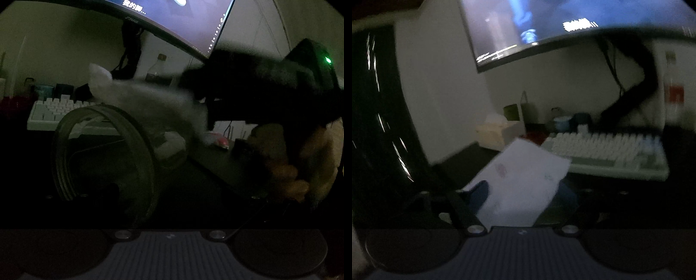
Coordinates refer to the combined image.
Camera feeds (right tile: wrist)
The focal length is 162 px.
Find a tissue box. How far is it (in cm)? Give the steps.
Pixel: (498, 133)
Edge pixels: (494, 150), (505, 117)
Apparent span = sqrt((505 - 494)^2 + (150 - 117)^2) = 35 px
Actual span: about 10.6 cm
Distance = focal length * actual span / apparent span = 162 * 10.6 / 35 = 49.1 cm
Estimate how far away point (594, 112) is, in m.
0.52
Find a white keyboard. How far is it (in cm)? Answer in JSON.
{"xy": [610, 155], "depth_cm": 29.2}
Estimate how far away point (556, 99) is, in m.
0.59
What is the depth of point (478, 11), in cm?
30.6
